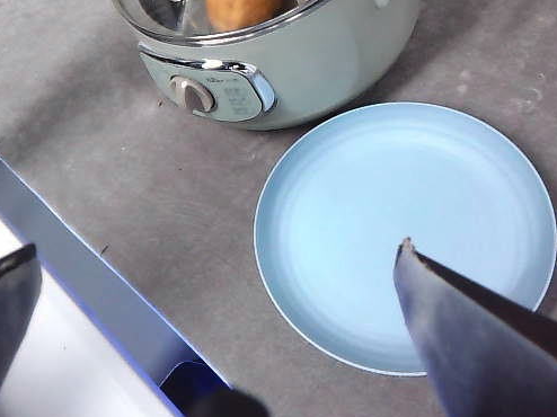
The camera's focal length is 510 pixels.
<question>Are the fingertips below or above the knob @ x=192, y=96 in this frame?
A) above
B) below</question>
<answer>B</answer>
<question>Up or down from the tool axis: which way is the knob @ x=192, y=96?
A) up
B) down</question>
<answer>B</answer>
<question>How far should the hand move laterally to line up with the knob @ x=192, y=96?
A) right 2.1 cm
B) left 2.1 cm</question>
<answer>B</answer>
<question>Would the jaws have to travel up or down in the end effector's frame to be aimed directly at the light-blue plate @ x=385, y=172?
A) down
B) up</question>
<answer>A</answer>
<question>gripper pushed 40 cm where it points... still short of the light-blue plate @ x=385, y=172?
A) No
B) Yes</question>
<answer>A</answer>
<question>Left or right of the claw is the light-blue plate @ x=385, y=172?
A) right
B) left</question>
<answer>A</answer>
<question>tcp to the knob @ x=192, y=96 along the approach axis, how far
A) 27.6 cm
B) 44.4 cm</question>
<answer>A</answer>
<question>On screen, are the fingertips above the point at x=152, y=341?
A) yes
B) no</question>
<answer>A</answer>
